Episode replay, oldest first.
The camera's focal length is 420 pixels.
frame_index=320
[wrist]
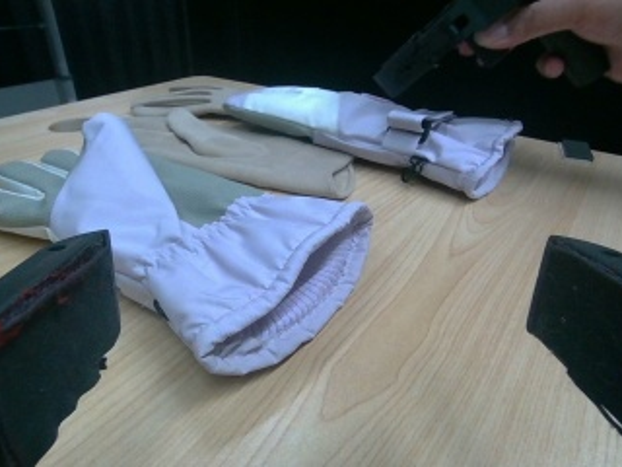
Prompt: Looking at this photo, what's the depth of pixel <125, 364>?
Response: approx. 0.161m

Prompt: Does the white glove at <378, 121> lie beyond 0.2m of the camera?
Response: yes

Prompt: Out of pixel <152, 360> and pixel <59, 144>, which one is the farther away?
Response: pixel <59, 144>

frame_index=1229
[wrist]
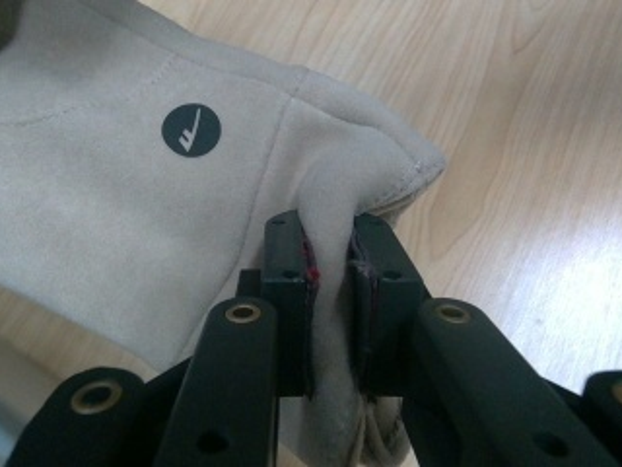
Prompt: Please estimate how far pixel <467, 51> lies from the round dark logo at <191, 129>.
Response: approx. 0.171m

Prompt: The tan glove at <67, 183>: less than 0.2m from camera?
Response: yes

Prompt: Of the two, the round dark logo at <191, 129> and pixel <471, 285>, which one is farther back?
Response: pixel <471, 285>

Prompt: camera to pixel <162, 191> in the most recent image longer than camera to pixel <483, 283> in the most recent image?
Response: no

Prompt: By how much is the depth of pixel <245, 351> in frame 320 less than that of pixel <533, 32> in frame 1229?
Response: 0.087m

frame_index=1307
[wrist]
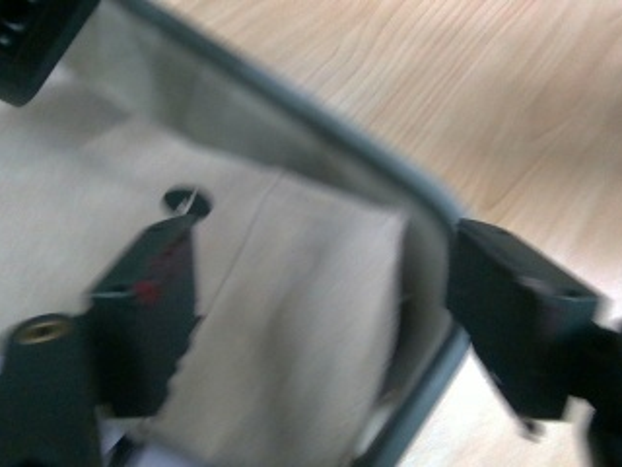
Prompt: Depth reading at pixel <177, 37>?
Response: approx. 0.154m

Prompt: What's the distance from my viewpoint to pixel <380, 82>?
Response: approx. 0.262m

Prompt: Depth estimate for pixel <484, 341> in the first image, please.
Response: approx. 0.184m

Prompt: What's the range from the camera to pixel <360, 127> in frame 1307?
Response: approx. 0.246m

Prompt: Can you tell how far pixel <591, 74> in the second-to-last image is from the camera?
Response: approx. 0.225m

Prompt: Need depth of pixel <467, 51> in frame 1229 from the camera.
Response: approx. 0.243m

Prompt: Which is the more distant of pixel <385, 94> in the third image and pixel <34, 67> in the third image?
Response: pixel <385, 94> in the third image

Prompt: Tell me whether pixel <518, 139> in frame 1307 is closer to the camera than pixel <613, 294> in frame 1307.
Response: no

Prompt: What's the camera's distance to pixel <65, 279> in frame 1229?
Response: approx. 0.138m

